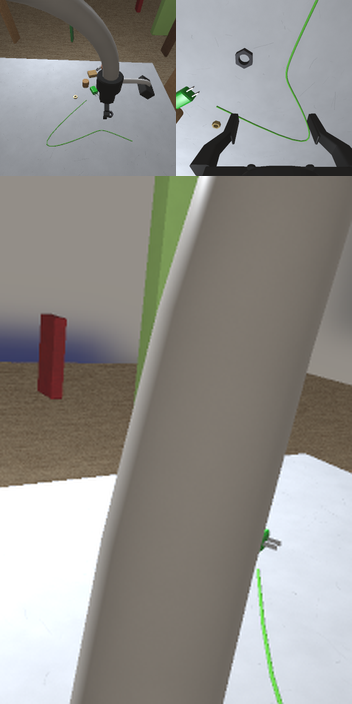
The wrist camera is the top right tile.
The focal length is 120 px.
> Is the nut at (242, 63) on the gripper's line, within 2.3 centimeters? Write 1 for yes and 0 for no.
0
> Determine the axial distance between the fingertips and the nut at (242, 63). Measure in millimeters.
97 millimeters
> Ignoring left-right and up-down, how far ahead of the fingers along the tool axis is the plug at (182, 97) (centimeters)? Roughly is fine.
8 centimeters
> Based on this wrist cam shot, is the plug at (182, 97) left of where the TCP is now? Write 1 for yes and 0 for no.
1
